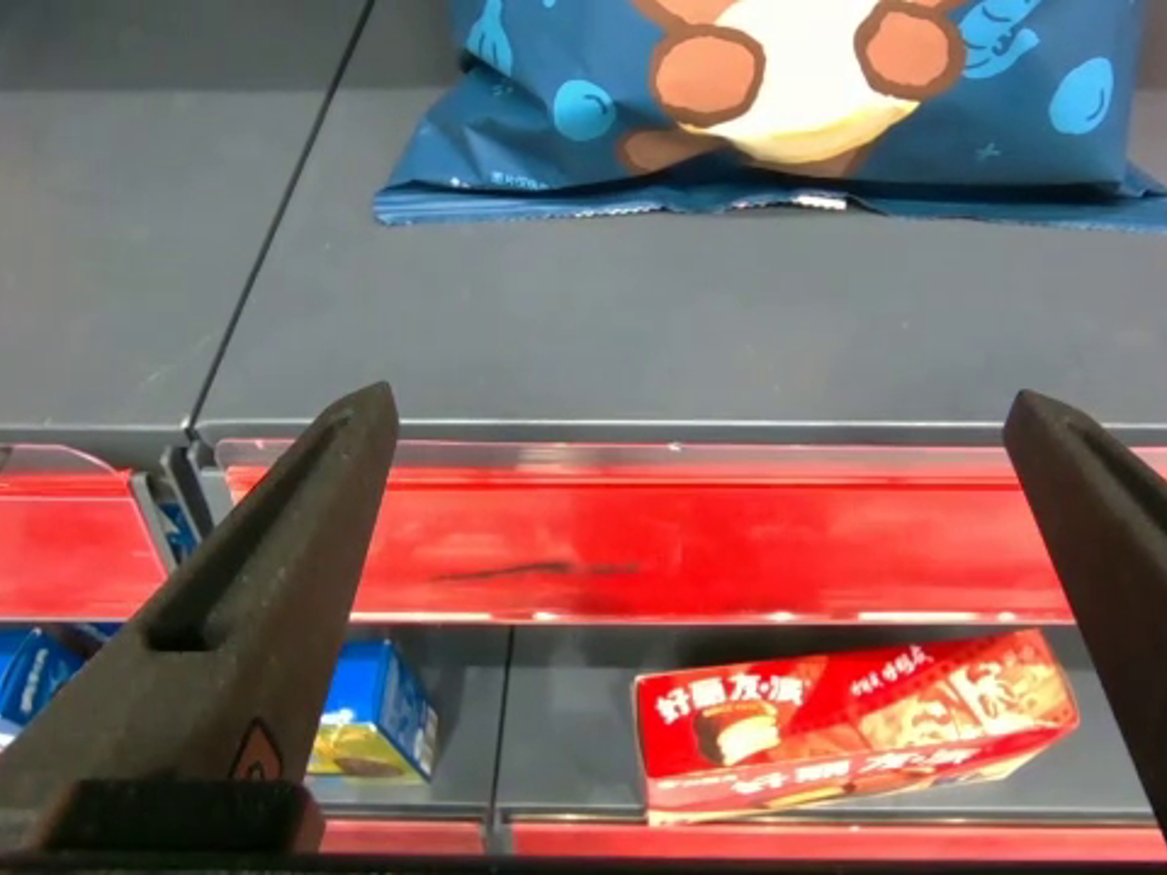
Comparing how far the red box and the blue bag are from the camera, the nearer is the blue bag.
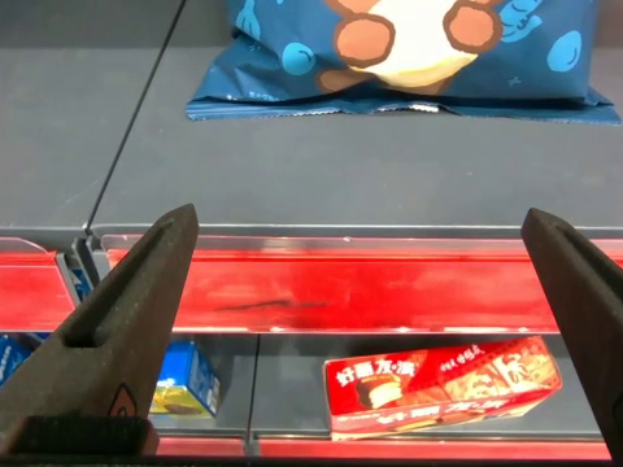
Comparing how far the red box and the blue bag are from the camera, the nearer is the blue bag.
